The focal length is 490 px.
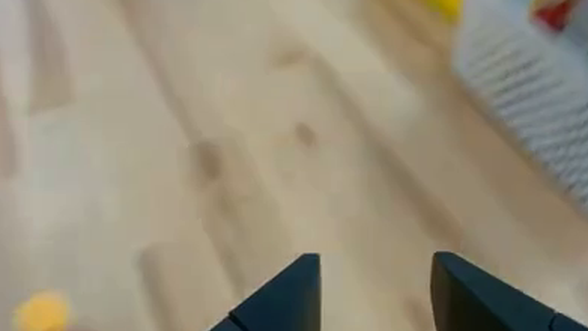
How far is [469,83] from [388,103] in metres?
0.064

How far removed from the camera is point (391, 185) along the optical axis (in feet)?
1.026

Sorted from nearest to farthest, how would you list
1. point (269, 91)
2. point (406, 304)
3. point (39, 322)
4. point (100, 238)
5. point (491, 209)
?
point (39, 322), point (406, 304), point (100, 238), point (491, 209), point (269, 91)

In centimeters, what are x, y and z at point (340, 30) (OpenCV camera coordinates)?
(3.9, -11.1, 41.2)

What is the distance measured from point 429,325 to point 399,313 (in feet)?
0.057

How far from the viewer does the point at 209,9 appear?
42.1 cm

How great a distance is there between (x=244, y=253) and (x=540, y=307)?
0.219 meters

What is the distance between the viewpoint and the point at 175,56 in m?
0.382

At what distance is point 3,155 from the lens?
1.041ft

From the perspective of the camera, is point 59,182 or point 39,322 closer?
point 39,322

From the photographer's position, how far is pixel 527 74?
304 millimetres

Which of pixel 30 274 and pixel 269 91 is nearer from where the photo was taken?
pixel 30 274

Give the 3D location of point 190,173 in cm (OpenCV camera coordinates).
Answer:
(-6.4, 0.6, 31.3)

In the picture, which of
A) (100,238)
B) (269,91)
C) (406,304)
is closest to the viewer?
(406,304)

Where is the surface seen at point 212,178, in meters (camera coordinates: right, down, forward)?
(-0.050, 0.008, 0.312)

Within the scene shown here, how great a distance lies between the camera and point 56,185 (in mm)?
304

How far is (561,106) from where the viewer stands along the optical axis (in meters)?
0.288

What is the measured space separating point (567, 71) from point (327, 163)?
0.155m

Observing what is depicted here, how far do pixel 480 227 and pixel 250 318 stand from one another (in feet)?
0.832

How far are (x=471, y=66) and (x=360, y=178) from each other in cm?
12.3

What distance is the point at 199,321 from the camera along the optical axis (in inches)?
10.00

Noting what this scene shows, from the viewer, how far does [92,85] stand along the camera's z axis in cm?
35.9
